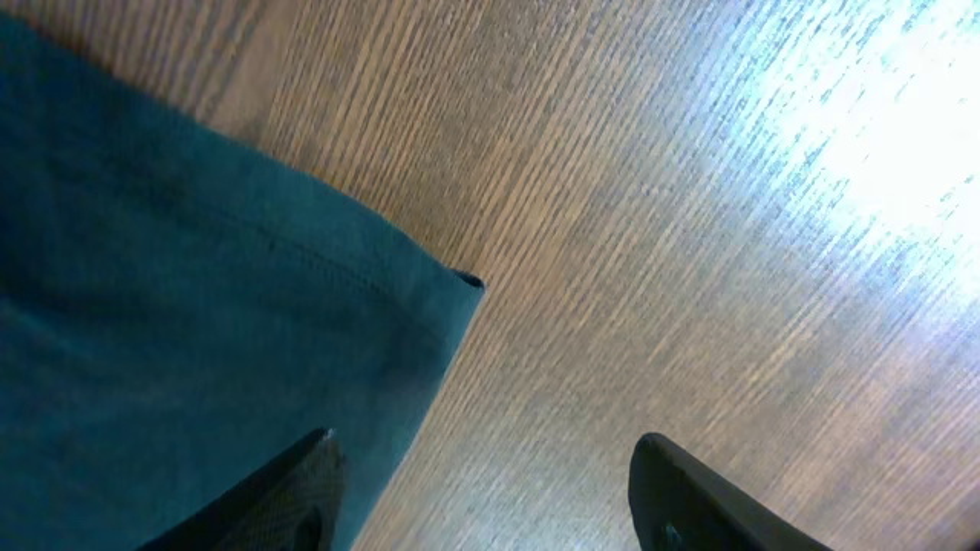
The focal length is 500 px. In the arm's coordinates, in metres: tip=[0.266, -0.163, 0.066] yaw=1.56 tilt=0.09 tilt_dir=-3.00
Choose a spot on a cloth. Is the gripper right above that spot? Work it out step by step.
Cloth: pixel (230, 316)
Spot straight below the gripper: (490, 302)
Error right in the image: about -0.088 m
Error up in the image: about -0.006 m
Image right, in the arm's axes = (cos(yaw), sin(yaw)) = (cos(1.56), sin(1.56)) = (0.011, 1.000)
Image up, in the arm's axes = (-sin(yaw), cos(yaw)) = (-1.000, 0.011)
Move = error right * image right + error up * image up = -0.088 * (0.011, 1.000) + (-0.006) * (-1.000, 0.011) = (0.005, -0.088) m
Goal = tip + move = (0.266, -0.163) + (0.005, -0.088) = (0.271, -0.251) m
Distance to move = sqrt(0.005^2 + (-0.088)^2) = 0.088 m
Lined up (within 0.02 m)? 0.088 >= 0.02, so no
